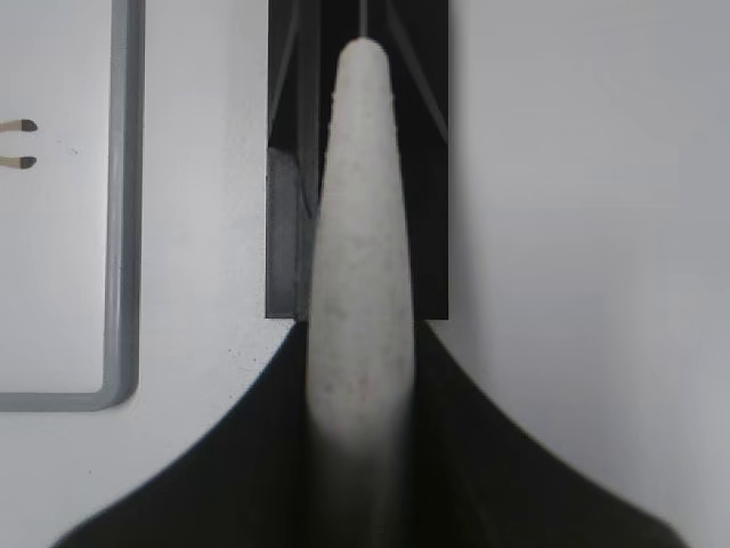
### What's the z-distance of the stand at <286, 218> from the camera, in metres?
It's roughly 0.236 metres from the lens.

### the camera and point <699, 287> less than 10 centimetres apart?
No.

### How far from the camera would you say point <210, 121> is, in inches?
Somewhere near 9.5 inches.

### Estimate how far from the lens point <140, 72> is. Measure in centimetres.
Point <140, 72> sits about 24.2 centimetres away.

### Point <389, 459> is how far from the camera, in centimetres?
9.0 centimetres or so.

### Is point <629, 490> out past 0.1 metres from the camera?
Yes.

